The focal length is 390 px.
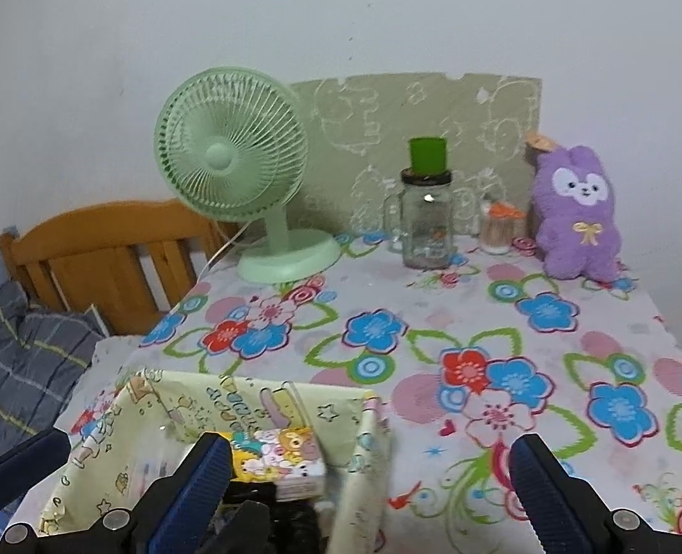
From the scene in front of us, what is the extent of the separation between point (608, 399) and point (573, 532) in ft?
1.081

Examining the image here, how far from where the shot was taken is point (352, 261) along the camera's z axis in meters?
0.621

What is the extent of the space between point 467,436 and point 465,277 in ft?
0.922

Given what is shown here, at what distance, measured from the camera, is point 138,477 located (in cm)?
24.7

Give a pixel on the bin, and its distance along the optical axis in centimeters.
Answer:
[354, 501], 17.0 centimeters

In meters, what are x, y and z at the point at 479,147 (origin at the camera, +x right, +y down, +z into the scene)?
(0.222, -0.221, 0.597)

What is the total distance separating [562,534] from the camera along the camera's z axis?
62 millimetres

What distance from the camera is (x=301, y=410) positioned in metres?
0.249

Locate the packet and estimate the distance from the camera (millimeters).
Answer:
(284, 457), 219 millimeters

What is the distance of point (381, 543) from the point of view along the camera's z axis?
22.8 cm

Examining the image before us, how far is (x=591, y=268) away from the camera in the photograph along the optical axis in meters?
0.482

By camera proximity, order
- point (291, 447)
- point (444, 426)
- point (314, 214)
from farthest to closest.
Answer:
1. point (314, 214)
2. point (444, 426)
3. point (291, 447)

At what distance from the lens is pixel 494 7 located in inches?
18.64

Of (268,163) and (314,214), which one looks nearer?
(268,163)

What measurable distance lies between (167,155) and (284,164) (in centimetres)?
16.9

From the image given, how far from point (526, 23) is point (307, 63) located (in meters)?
0.362

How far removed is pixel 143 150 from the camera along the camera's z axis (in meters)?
0.733

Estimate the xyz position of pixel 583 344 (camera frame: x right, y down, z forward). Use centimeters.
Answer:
(27.5, 6.9, 37.8)

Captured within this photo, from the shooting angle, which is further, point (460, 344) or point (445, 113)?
point (445, 113)
